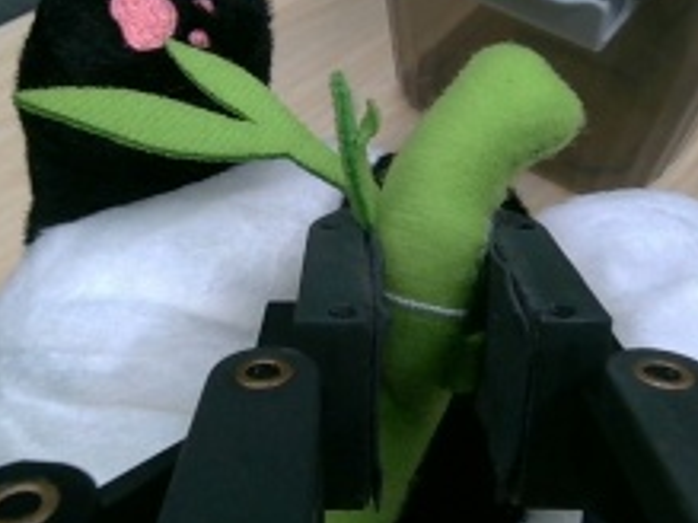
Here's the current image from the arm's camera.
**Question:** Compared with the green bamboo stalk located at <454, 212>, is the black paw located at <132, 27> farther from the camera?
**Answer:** Yes.

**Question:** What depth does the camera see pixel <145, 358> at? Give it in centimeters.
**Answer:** That's 9.4cm.

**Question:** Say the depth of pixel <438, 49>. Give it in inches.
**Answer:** Maybe 10.5in.

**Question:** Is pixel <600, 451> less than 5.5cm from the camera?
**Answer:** No.

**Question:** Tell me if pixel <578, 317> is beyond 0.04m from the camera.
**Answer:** Yes.

